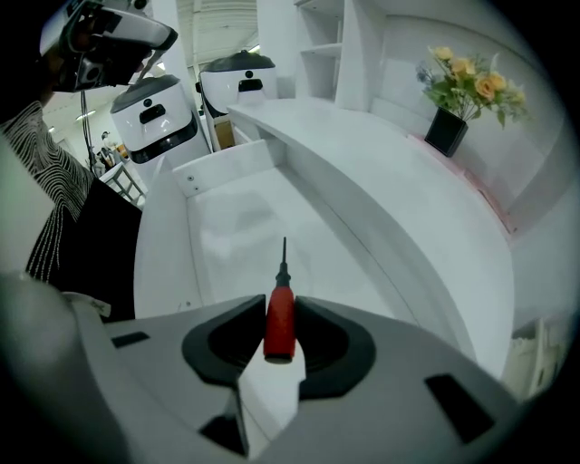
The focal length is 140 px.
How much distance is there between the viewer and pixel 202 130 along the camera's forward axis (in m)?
0.876

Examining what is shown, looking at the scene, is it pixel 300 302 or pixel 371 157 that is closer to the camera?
pixel 300 302

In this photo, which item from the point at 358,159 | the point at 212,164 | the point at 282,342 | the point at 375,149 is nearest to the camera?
the point at 282,342

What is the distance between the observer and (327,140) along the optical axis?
0.199 meters

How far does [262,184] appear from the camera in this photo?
0.320 m

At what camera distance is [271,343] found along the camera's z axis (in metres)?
0.090

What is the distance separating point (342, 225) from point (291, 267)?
0.427 feet

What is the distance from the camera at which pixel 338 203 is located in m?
0.246

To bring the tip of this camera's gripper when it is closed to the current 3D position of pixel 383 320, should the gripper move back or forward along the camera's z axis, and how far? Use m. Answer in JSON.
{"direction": "back", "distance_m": 0.050}

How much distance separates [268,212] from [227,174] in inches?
6.08

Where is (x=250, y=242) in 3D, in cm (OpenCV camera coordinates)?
(-5.6, 2.0, 23.5)

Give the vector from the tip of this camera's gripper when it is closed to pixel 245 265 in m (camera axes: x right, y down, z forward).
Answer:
(-0.054, 0.002, 0.107)

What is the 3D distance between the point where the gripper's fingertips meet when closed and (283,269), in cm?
2.8

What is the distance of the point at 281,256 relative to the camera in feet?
0.728

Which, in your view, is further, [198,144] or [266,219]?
[198,144]

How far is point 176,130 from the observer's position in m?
0.646

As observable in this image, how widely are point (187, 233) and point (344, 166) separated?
29.1cm

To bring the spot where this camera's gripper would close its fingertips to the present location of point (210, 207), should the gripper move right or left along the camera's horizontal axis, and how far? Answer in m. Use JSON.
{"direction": "left", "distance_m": 0.153}

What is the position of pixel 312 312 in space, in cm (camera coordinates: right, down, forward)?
(2.0, 5.5, 8.3)

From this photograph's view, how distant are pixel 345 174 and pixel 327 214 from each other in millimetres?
128

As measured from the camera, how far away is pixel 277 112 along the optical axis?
1.038 ft

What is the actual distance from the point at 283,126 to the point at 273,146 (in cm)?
8.3

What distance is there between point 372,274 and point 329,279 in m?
0.078

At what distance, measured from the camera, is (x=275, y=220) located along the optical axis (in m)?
0.262

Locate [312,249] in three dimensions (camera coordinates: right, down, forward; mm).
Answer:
(51, 32, 230)

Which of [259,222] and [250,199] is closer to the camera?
[259,222]

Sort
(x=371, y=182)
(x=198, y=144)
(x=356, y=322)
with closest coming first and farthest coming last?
(x=356, y=322) < (x=371, y=182) < (x=198, y=144)
